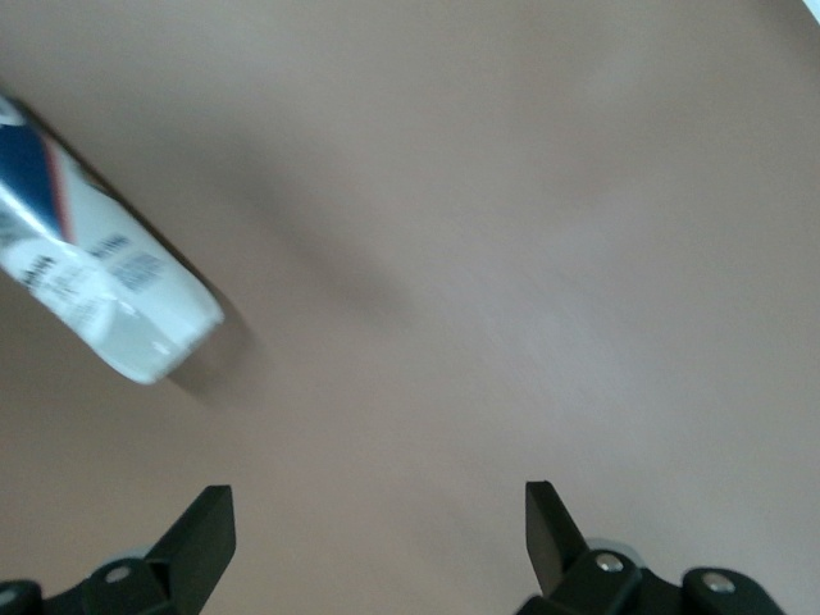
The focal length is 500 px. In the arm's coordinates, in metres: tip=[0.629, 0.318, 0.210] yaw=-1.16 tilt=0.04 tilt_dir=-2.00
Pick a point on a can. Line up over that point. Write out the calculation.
Can: at (96, 274)
Where the gripper would land: (387, 347)
Offset right in the picture ≈ -0.175 m
Offset up in the picture ≈ 0.061 m
Picture right, in the arm's axes = (cos(yaw), sin(yaw)) = (cos(-1.16), sin(-1.16)) = (0.399, -0.917)
Picture up, in the arm's axes = (-sin(yaw), cos(yaw)) = (0.917, 0.399)
Move = offset right × picture right + offset up × picture up = -0.175 × (0.399, -0.917) + 0.061 × (0.917, 0.399) = (-0.014, 0.185) m
New position = tip + move = (0.629, 0.318) + (-0.014, 0.185) = (0.615, 0.503) m
Length of the move = √((-0.014)² + 0.185²) = 0.186 m
Lined up to begin with (within 0.02 m)? 0.186 ≥ 0.02, so no
